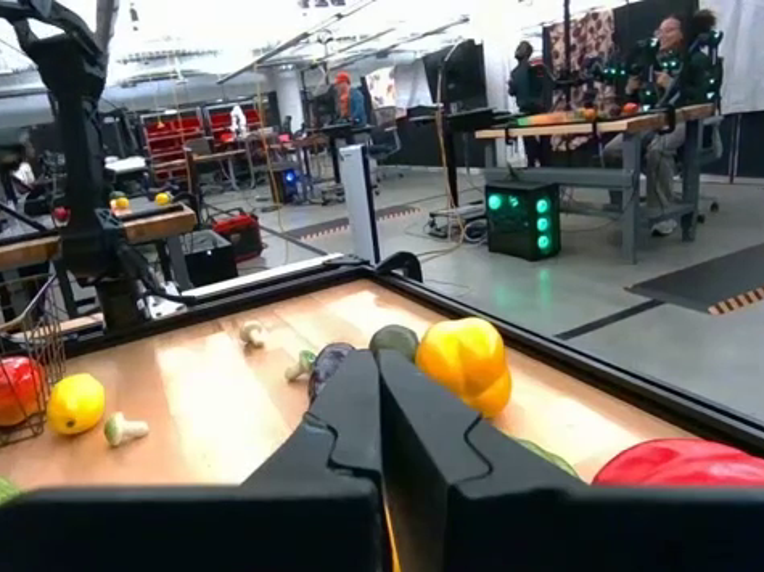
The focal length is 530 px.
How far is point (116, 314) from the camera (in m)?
0.740
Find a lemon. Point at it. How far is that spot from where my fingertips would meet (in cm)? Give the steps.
Where the fingertips would meet: at (370, 380), depth ≈ 10.9 cm
Lemon: at (76, 394), depth ≈ 50.1 cm
Forward = object depth - fingertip depth = 50.1 - 10.9 = 39.2 cm
Right of the fingertips ≈ -24.4 cm
Down from the fingertips ≈ 8.1 cm
Straight-line distance = √(forward² + right² + down²) = √(39.2² + (-24.4)² + 8.1²) = 46.9 cm
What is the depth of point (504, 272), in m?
3.370
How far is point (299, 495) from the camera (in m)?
0.038
